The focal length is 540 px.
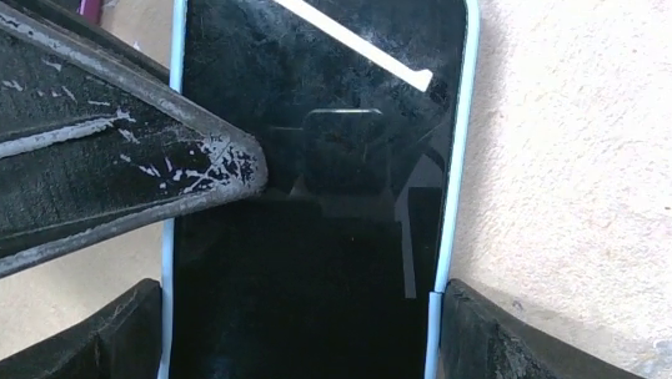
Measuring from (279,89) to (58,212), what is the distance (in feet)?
0.195

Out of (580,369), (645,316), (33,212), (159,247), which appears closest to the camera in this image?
(580,369)

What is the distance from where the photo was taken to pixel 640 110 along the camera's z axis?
135 mm

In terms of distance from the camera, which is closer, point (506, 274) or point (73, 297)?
point (506, 274)

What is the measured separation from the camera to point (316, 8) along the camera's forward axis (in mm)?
136

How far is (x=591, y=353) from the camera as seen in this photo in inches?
5.45

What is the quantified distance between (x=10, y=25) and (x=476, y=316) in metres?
0.107

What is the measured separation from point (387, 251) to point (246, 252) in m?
0.036

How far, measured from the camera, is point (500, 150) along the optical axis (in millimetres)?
147

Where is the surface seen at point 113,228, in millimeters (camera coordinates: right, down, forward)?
(-48, 9, 115)

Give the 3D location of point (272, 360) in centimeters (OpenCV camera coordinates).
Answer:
(-1.7, 4.6, 14.0)

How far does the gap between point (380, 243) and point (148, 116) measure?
0.064m

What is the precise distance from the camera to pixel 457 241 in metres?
0.151

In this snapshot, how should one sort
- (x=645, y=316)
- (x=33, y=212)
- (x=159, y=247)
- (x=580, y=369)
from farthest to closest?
(x=159, y=247) → (x=645, y=316) → (x=33, y=212) → (x=580, y=369)

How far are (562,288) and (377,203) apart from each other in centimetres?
5.3

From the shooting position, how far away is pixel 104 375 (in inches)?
3.75

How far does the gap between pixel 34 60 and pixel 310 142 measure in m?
0.063

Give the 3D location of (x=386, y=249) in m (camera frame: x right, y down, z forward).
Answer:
(0.013, 0.016, 0.139)

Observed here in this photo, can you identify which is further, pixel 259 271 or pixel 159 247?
pixel 159 247

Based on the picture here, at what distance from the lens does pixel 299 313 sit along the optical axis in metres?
0.140

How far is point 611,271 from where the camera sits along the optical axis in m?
0.137

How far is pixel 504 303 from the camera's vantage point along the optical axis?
147 mm

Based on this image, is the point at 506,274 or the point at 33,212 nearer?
the point at 33,212
